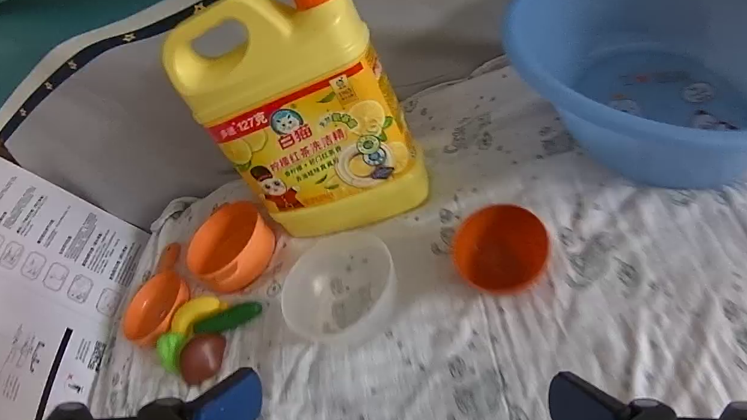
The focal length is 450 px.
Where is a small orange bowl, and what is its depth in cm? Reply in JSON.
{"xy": [501, 246], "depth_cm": 31.4}
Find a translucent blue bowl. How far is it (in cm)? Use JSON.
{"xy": [672, 67], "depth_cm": 35.6}
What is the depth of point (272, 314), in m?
0.373
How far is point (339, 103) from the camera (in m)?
0.299
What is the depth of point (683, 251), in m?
0.269
